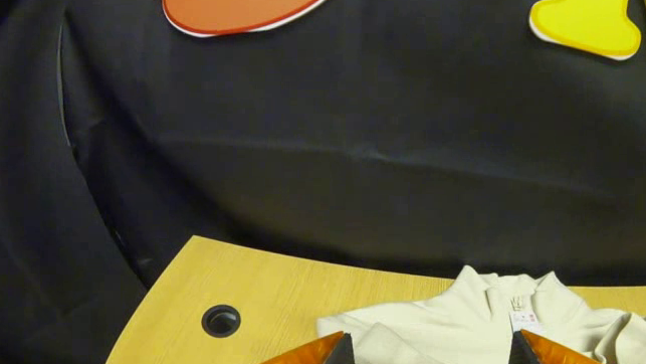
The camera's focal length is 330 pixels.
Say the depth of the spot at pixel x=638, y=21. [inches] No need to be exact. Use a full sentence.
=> The spot at pixel x=638, y=21 is at a depth of 6 inches.
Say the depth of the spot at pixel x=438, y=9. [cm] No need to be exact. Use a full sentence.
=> In this image, the depth of the spot at pixel x=438, y=9 is roughly 23 centimetres.
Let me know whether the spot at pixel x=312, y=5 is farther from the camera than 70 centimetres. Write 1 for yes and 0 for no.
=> 0
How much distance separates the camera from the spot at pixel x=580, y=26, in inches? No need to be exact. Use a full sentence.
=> Seen from the camera, the spot at pixel x=580, y=26 lies at a depth of 7 inches.
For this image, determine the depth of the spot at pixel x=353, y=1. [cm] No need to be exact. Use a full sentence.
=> From the viewpoint of this photo, the spot at pixel x=353, y=1 is 26 centimetres away.
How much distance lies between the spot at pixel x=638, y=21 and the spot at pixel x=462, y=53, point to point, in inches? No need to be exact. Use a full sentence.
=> The segment joining the spot at pixel x=638, y=21 and the spot at pixel x=462, y=53 has a length of 7 inches.
